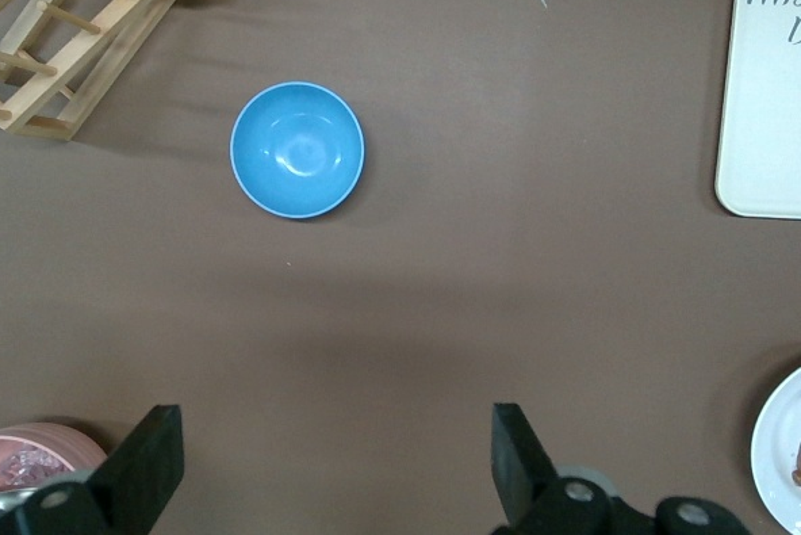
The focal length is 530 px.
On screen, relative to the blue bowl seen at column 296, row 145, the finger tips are lower.
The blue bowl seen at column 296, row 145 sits 42.1 cm from the gripper's fingertips.
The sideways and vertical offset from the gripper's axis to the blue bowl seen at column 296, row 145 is 7.0 cm to the left and 10.2 cm up.
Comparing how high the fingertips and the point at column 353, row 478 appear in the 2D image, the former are higher.
